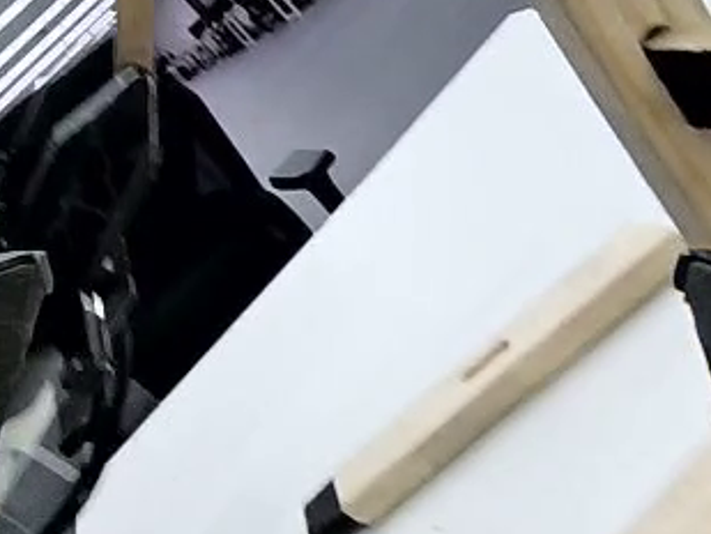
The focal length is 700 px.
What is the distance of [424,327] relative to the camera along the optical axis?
1.550 ft

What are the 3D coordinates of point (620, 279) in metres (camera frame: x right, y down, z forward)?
(0.125, 0.006, 0.329)

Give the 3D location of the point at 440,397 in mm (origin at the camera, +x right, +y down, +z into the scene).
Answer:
(44, 67, 364)

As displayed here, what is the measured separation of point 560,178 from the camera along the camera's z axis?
1.547 feet

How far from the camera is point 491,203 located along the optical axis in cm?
51.8

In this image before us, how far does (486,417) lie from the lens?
35.0 centimetres

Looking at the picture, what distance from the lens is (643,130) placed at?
20.0 cm

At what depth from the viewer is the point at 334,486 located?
0.381 metres

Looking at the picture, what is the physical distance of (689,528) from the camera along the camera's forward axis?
221mm

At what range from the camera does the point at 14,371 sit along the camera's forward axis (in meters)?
0.090

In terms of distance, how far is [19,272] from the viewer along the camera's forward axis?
90mm
